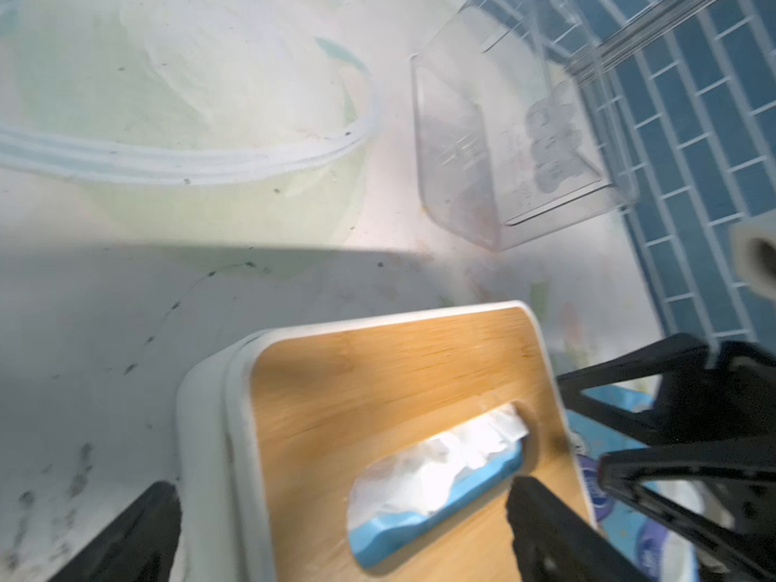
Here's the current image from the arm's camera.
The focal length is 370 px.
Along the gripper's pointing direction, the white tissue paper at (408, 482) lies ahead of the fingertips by one inch.
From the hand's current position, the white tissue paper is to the right.
